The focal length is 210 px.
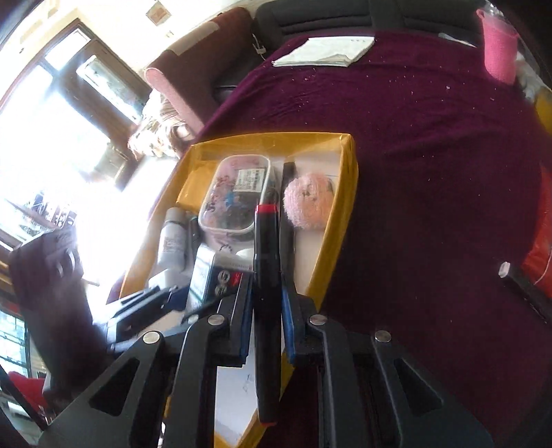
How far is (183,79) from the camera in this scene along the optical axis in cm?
93.2

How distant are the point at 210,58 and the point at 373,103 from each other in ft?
4.120

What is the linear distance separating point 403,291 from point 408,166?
4.70 inches

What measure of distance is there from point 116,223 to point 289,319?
278.1 centimetres

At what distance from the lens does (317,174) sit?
17.5 centimetres

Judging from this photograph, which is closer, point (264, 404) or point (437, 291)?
point (264, 404)

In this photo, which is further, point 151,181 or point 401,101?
point 151,181

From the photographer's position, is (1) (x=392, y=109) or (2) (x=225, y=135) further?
(2) (x=225, y=135)

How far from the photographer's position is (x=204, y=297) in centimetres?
14.5

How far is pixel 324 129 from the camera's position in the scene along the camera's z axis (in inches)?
9.28

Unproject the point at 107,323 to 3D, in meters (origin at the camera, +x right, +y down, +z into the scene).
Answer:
(-0.122, 0.074, 0.116)

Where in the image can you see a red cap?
(266,208)

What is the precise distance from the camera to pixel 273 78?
13.48 inches

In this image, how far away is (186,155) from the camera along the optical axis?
0.889ft

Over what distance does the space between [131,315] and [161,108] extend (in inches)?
63.75

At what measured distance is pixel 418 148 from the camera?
169mm

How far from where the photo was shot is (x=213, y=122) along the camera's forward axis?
0.337 m

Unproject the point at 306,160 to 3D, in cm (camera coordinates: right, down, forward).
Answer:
(4.1, -6.8, 20.5)
